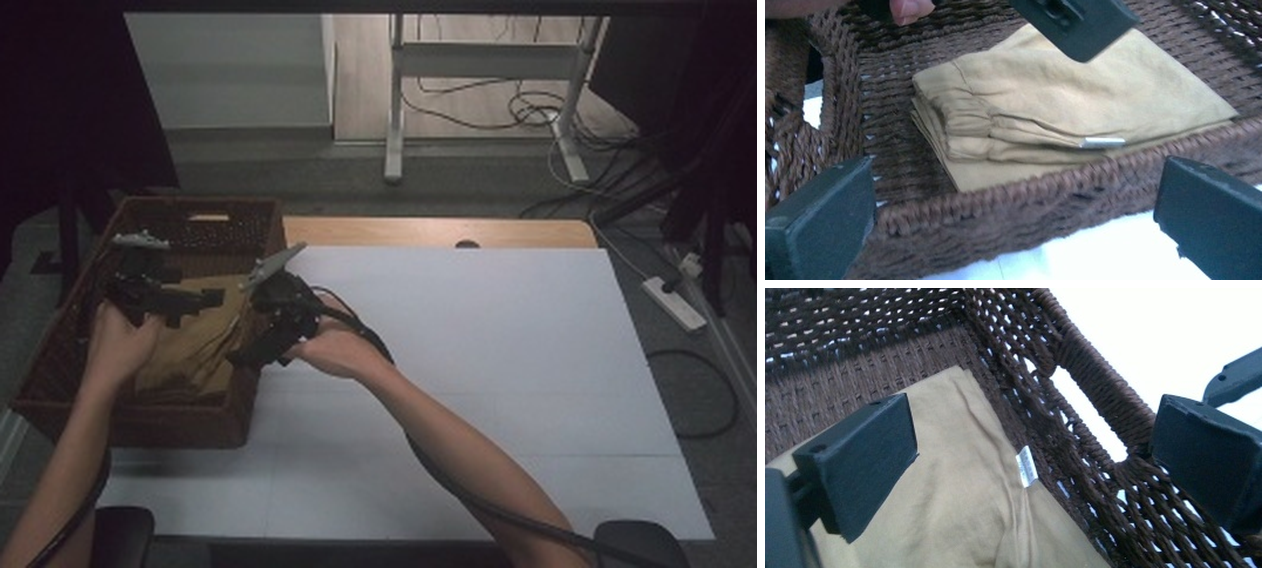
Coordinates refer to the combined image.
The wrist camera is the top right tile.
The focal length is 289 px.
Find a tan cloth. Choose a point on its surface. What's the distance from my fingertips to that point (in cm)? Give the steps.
Where the fingertips would meet: pixel (1010, 165), depth: about 11.2 cm
Tan cloth: pixel (1050, 102), depth: about 24.0 cm
Ahead = object depth - fingertip depth = 24.0 - 11.2 = 12.8 cm
Right of the fingertips: about 4.4 cm
Down from the fingertips: about -4.4 cm
Total distance = sqrt(ahead^2 + right^2 + down^2) = sqrt(12.8^2 + 4.4^2 + (-4.4)^2) = 14.2 cm
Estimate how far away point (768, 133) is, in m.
0.138
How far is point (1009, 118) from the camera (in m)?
0.216
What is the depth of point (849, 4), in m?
0.283
